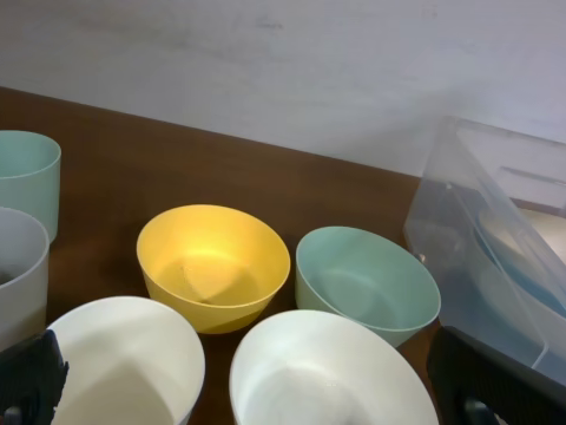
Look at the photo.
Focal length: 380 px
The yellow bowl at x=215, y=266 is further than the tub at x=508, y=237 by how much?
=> 8.9 cm.
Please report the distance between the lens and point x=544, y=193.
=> 42.9 cm.
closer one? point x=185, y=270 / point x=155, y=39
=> Point x=185, y=270.
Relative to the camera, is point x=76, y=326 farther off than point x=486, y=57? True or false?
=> False.
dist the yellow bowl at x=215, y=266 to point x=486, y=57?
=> 47.3 cm.
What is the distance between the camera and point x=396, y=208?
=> 52.9 cm.
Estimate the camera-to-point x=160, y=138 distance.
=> 54.0 cm.
